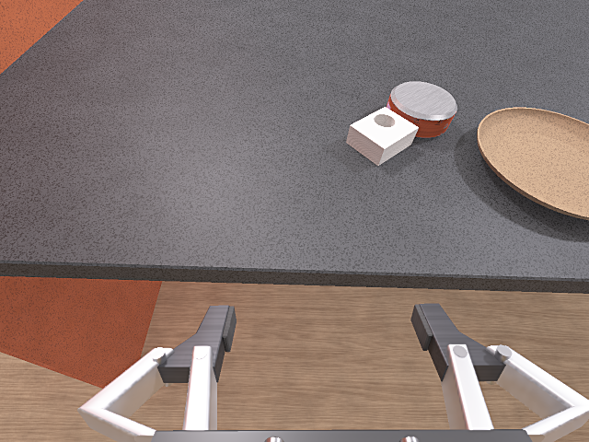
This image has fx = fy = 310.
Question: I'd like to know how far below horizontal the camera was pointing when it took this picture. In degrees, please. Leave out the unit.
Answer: 53

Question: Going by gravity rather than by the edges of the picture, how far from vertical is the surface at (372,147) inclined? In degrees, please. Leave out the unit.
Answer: 1

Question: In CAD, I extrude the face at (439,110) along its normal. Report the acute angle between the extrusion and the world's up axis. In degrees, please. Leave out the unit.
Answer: 2

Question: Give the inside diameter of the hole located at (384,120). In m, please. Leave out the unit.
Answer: 0.026

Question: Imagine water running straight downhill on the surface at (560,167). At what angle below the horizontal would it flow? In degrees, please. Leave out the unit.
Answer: 0

